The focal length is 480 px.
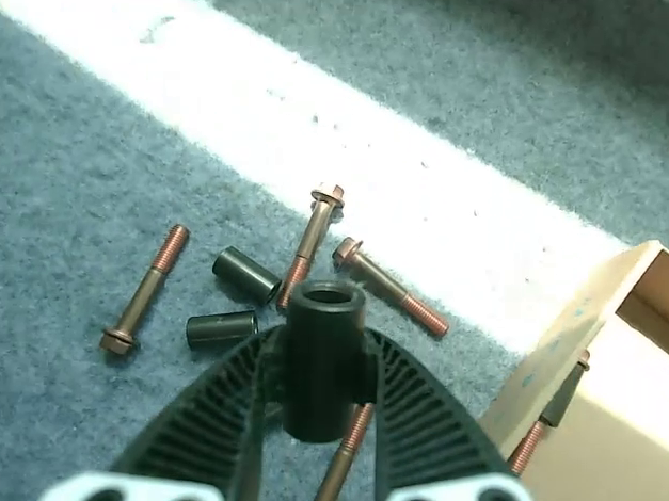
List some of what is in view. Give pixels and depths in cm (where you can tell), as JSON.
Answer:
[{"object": "dark sleeve", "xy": [557, 400]}, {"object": "black sleeve", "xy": [325, 354], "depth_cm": 11.7}, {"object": "box", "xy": [548, 368], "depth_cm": 22.3}]

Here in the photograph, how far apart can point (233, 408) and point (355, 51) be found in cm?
27.0

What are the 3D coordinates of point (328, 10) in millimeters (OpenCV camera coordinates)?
(-4, -158, 318)

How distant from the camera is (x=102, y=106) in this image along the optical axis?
292 millimetres

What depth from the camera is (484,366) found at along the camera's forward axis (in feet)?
0.86

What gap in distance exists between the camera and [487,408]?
0.26 metres

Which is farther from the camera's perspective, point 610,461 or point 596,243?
point 596,243

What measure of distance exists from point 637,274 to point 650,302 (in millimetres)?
61

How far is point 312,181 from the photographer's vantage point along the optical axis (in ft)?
0.94

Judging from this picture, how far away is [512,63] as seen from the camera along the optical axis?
31.4 centimetres

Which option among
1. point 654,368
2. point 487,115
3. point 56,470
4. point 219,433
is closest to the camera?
point 219,433

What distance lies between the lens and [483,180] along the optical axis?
0.29m

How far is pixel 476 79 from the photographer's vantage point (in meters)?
0.31

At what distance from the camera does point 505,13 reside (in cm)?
32.4

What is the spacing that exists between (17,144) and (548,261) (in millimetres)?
316

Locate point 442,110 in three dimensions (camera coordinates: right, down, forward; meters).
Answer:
(0.068, -0.088, 0.302)

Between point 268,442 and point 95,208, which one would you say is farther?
point 95,208

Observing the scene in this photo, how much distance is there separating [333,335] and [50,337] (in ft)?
0.67
